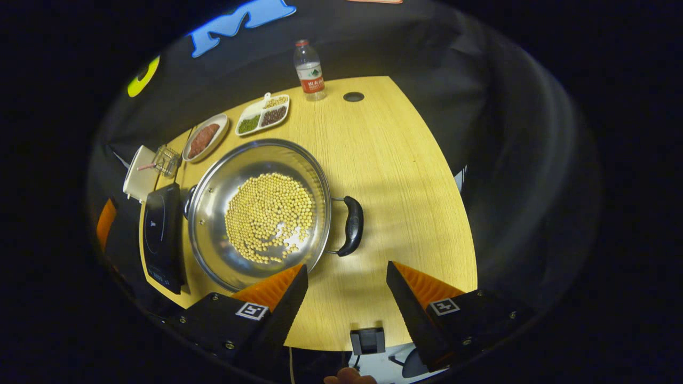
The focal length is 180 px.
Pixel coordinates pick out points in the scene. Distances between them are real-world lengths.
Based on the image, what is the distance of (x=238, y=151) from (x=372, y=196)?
0.837 ft

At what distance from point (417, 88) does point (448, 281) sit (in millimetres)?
643

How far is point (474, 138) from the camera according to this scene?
0.505 metres

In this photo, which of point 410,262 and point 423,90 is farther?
point 423,90

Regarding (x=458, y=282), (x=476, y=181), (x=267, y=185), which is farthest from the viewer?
(x=476, y=181)

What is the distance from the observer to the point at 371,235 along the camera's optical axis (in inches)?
10.00

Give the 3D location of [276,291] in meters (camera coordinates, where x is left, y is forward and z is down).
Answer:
(0.046, 0.096, 0.075)

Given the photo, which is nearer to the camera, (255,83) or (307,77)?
(307,77)

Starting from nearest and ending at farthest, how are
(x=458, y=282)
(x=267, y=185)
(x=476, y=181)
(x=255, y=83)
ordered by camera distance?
(x=458, y=282)
(x=267, y=185)
(x=255, y=83)
(x=476, y=181)

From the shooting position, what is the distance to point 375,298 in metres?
0.211

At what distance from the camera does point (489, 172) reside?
0.483m

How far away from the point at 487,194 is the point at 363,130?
22.75 inches

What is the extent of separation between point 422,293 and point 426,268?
16.1 centimetres

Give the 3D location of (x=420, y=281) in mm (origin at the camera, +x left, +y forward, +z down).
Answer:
(-58, 103, 72)

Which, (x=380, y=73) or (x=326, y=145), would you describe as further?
(x=380, y=73)

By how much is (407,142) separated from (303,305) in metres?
0.389

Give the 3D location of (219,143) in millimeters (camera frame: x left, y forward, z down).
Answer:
(376, 400, -183)

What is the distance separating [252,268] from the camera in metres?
0.233

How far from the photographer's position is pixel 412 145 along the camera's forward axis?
0.311 meters

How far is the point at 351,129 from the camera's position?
345 mm

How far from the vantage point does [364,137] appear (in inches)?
13.04

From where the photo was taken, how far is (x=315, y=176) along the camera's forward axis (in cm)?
24.3
